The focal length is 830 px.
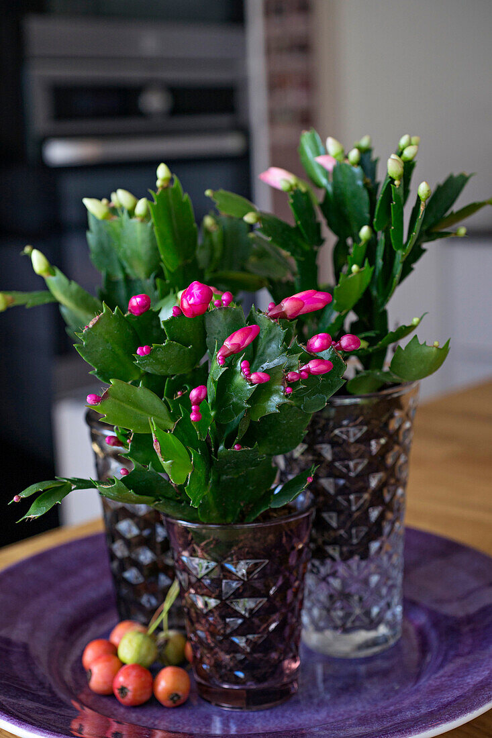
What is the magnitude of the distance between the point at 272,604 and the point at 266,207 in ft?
7.09

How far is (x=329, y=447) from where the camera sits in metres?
0.57

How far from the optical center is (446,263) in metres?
3.06

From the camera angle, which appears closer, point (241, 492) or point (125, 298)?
point (241, 492)

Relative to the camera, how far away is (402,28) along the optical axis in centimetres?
286

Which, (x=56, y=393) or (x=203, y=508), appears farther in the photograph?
(x=56, y=393)

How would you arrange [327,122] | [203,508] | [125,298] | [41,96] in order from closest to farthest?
[203,508] → [125,298] → [41,96] → [327,122]

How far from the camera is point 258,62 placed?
96.7 inches

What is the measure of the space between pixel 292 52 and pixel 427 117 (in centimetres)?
70

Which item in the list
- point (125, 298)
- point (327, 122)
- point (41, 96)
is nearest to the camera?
point (125, 298)

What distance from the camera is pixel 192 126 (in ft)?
7.53

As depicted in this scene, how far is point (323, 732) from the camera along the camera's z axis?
0.49 m

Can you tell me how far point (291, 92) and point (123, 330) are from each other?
2.29m

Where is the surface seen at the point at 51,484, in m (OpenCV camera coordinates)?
(-0.11, 0.07, 0.47)

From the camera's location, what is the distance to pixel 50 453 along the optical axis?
2.15m

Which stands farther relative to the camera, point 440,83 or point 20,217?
point 440,83

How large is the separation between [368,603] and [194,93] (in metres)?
1.96

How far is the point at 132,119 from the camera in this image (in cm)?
217

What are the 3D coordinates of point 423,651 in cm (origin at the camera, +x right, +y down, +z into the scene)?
(13, 21, 61)

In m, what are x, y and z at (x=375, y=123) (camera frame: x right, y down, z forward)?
(0.44, -0.83, 2.82)

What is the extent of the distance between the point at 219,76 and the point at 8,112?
0.67m

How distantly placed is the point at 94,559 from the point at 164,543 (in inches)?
6.7

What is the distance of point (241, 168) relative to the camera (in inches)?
98.0
